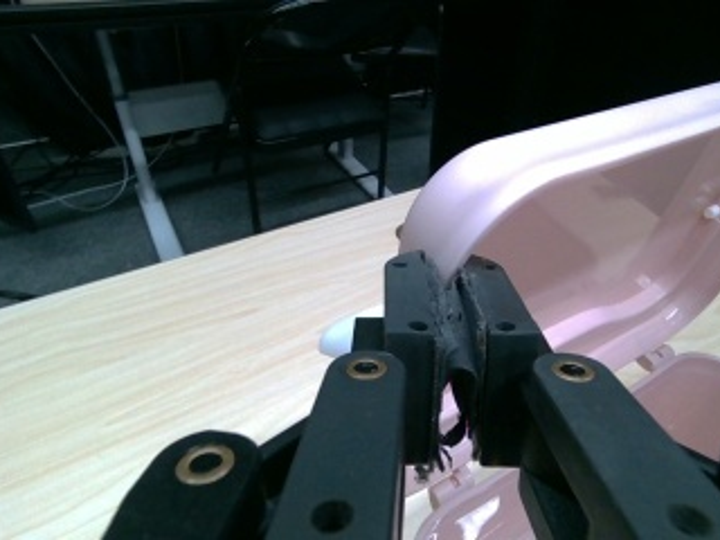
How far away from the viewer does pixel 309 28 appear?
1127 mm

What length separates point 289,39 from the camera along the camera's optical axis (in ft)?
3.715

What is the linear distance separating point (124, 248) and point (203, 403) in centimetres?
132.3

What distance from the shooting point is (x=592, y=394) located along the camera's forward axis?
6.3cm

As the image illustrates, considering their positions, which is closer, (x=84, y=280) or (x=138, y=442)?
(x=138, y=442)

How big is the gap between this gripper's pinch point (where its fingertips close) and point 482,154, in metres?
0.038

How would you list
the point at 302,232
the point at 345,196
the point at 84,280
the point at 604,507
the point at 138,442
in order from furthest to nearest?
the point at 345,196, the point at 84,280, the point at 302,232, the point at 138,442, the point at 604,507

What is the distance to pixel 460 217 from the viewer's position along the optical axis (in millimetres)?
108

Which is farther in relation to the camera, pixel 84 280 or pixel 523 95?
pixel 84 280

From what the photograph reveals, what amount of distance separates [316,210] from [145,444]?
142.1 centimetres

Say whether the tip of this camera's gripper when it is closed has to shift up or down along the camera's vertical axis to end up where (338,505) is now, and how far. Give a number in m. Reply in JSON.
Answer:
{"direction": "down", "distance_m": 0.016}

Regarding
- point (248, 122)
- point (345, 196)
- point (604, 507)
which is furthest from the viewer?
point (345, 196)

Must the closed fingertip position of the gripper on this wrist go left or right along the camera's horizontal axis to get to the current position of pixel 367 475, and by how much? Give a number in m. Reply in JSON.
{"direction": "left", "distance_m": 0.018}

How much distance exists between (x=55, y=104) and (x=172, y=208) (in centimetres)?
52.2

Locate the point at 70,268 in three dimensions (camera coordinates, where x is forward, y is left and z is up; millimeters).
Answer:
(1486, 838, 3)

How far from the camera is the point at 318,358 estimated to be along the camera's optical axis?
428mm

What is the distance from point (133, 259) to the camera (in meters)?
1.523

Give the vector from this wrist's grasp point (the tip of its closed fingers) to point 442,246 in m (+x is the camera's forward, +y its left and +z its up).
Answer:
(0.000, -0.001, 0.013)

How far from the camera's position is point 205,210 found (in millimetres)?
1739

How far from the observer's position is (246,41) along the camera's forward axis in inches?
41.74

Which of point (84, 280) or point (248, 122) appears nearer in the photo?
point (248, 122)

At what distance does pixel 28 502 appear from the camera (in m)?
0.334

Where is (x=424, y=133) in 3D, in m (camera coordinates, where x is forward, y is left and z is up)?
(2.285, -0.305, 0.641)

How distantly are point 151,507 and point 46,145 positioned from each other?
2212mm

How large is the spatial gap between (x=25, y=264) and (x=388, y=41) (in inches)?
48.19

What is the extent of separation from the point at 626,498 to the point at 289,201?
1.788 m

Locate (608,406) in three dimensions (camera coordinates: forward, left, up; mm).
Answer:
(61, -33, -18)
